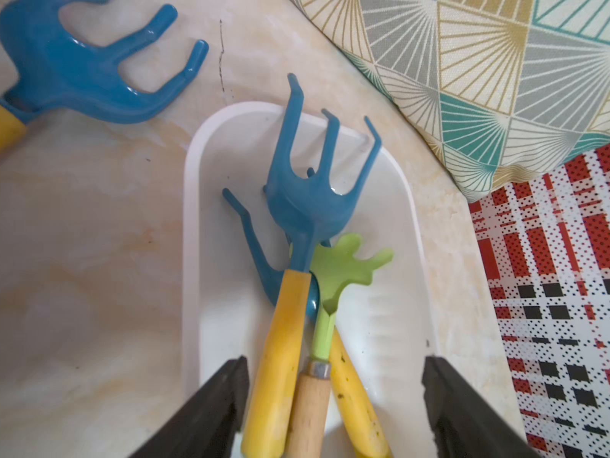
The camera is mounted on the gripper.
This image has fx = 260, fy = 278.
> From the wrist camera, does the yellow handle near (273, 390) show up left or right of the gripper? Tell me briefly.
I'm going with left.
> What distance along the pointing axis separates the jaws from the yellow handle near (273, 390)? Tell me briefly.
That'd be 3 cm.
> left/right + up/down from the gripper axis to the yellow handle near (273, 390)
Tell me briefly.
Shift 3 cm left and 6 cm down.
